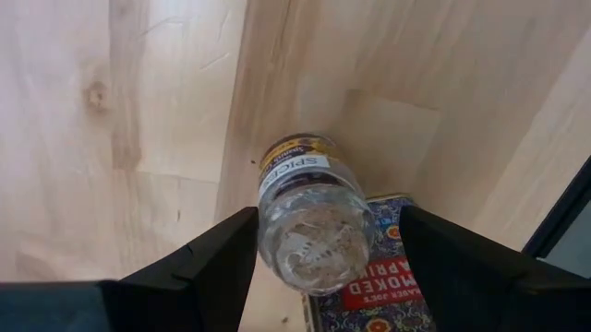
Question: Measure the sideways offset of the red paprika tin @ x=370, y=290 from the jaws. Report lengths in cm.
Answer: 1.7 centimeters right.

